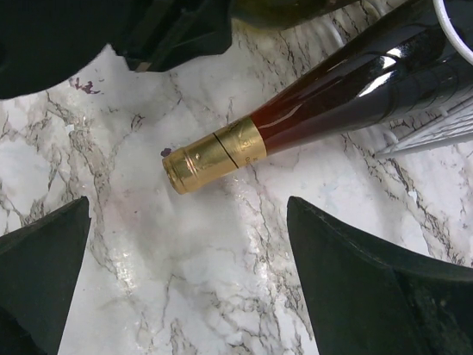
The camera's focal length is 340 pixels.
Query: If this shot were printed on clear film and looked at from the front, would the wine bottle at (401,68) appear on the right or left of the gold cap at (234,146)?
Result: right
Query: Which side of the gold cap at (234,146), left or right as the camera sees it, would you poke so that it slides farther from the wine bottle at (401,68)?
Result: right
